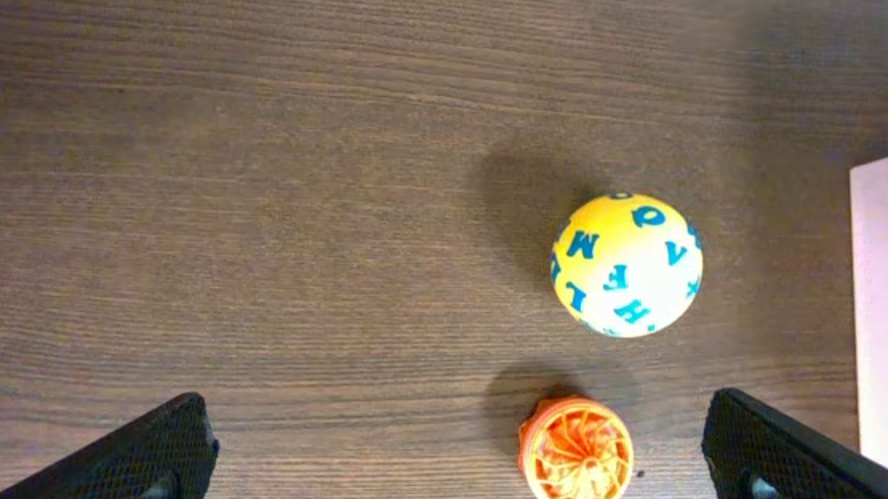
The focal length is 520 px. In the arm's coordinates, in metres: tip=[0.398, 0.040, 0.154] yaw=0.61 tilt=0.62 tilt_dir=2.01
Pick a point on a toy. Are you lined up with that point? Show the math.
Toy: pixel (575, 435)
Going straight down, the gripper lands at: (422, 355)
Offset right in the picture ≈ 0.070 m
Offset up in the picture ≈ -0.034 m
Picture right, in the arm's axes = (cos(yaw), sin(yaw)) = (cos(0.61), sin(0.61)) = (0.820, 0.573)
Picture up, in the arm's axes = (-sin(yaw), cos(yaw)) = (-0.573, 0.820)
Move = offset right × picture right + offset up × picture up = 0.070 × (0.820, 0.573) + (-0.034) × (-0.573, 0.820) = (0.077, 0.012) m
Target = tip + move = (0.398, 0.040) + (0.077, 0.012) = (0.475, 0.052) m
Length of the move = √(0.077² + 0.012²) = 0.078 m
Lined up (within 0.02 m)? 0.078 ≥ 0.02, so no
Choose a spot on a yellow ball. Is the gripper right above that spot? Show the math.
Yellow ball: pixel (628, 259)
Going straight down, the gripper lands at: (422, 355)
Offset right in the picture ≈ 0.080 m
Offset up in the picture ≈ 0.043 m
Picture right, in the arm's axes = (cos(yaw), sin(yaw)) = (cos(0.61), sin(0.61)) = (0.820, 0.573)
Picture up, in the arm's axes = (-sin(yaw), cos(yaw)) = (-0.573, 0.820)
Move = offset right × picture right + offset up × picture up = 0.080 × (0.820, 0.573) + 0.043 × (-0.573, 0.820) = (0.041, 0.081) m
Target = tip + move = (0.398, 0.040) + (0.041, 0.081) = (0.439, 0.121) m
Length of the move = √(0.041² + 0.081²) = 0.091 m
Lined up (within 0.02 m)? 0.091 ≥ 0.02, so no
